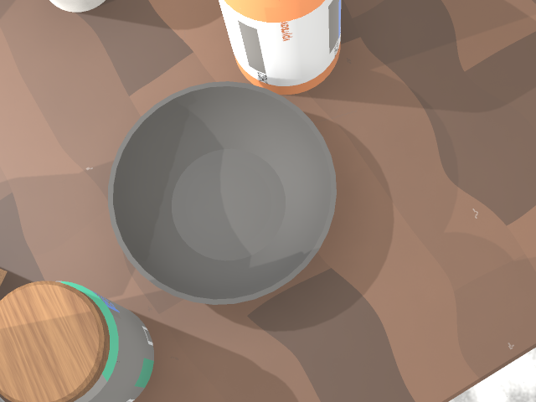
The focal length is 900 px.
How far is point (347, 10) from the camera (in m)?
0.57
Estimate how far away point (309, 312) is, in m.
0.53
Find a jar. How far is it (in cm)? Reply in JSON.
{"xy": [70, 346], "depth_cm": 41.8}
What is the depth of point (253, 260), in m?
0.53
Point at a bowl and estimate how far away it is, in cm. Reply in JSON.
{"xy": [222, 193], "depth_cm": 54.3}
